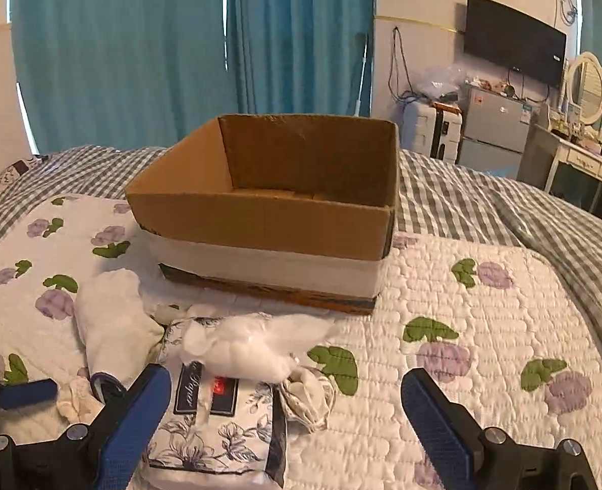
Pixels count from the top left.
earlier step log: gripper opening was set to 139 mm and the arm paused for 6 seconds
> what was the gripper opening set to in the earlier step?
the gripper opening was set to 139 mm.
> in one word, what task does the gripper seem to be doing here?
tidying
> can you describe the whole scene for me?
an open box sits on a bed with a quilted cover that has purple flowers and green leaves on it. in front of it there's a pile of white items and a floral-patterned pack, with the gripper's fingers at the bottom edge. behind the bed are blue curtains, a suitcase, a small fridge, a wall-mounted tv and a dressing table with a mirror.
> Which has the larger depth value, pixel (205, 70) or pixel (289, 58)?
pixel (289, 58)
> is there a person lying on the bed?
no, nobody's on it
> Which one is deeper in the image, the floral tissue pack at pixel (218, 428) or the cardboard box at pixel (266, 226)?
cardboard box
> Find the distance between pixel (409, 37) and the camera. Give it in feet. Just the number.
4.9
